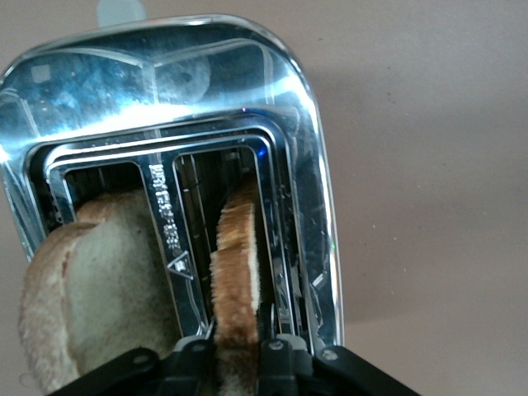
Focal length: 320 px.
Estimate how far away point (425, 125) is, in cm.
30.9
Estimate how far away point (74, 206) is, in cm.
14.5
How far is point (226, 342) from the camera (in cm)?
12.2
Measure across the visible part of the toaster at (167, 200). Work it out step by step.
Physical span ≈ 14.3 cm
Edges: (150, 21), (181, 333)
Span in pixels = √((181 - 150)² + (333 - 21)²) = 314 px
